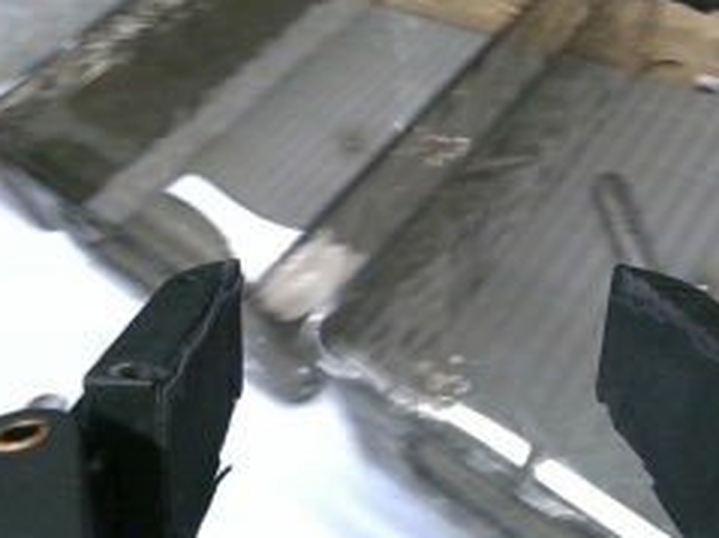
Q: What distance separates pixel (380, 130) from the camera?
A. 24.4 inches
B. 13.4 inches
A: B
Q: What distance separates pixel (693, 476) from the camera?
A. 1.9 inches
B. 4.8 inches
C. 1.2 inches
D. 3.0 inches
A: D
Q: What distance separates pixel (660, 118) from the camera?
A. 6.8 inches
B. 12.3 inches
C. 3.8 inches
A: B
